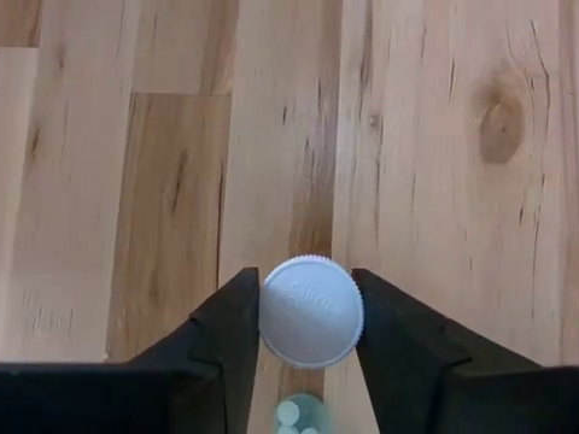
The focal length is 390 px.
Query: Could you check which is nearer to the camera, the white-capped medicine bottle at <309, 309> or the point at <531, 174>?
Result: white-capped medicine bottle at <309, 309>
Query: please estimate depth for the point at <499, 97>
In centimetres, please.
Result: 15.9
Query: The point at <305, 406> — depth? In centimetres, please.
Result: 14.6
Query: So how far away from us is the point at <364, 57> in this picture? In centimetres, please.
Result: 16.3
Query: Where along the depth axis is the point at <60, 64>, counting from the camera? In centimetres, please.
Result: 16.6
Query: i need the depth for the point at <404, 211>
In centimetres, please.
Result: 15.5
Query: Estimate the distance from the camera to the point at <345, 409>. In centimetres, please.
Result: 14.8
